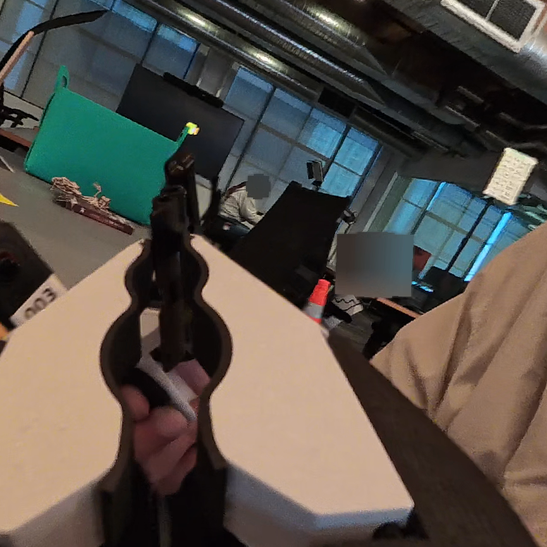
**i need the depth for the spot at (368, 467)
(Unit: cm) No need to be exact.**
7 centimetres

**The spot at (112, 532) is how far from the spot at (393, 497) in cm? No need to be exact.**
4 centimetres

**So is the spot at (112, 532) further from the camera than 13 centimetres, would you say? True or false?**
False

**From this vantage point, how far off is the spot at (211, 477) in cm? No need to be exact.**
7 centimetres

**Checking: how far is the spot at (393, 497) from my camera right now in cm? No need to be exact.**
7 centimetres

